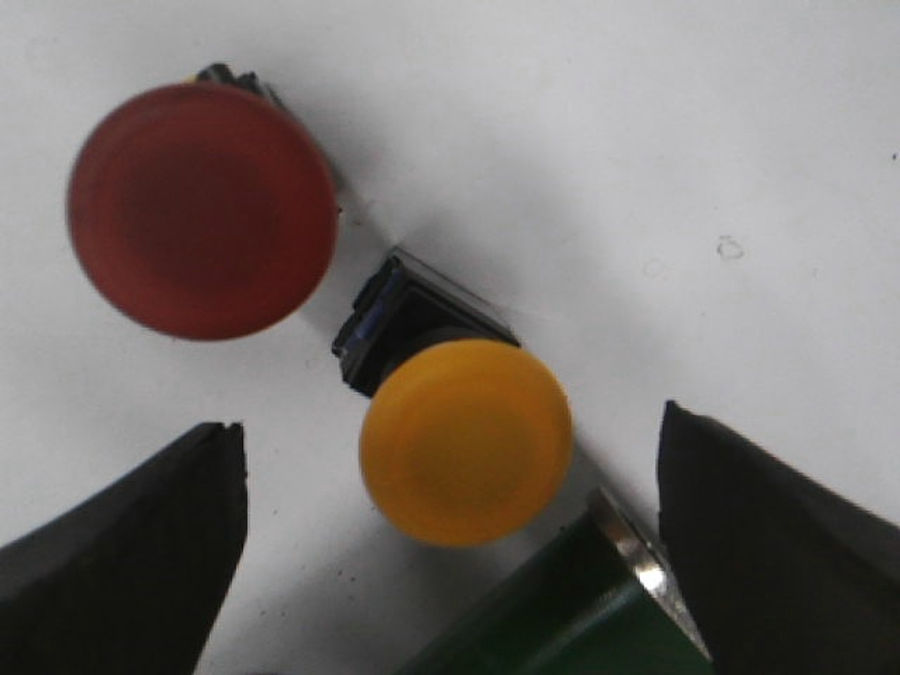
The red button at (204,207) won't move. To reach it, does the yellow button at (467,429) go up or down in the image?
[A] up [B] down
A
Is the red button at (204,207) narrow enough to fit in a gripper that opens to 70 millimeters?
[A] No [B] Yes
B
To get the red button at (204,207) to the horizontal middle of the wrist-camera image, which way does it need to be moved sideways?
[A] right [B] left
A
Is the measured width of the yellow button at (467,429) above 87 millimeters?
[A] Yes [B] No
B
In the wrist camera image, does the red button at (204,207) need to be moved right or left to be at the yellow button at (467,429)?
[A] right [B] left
A
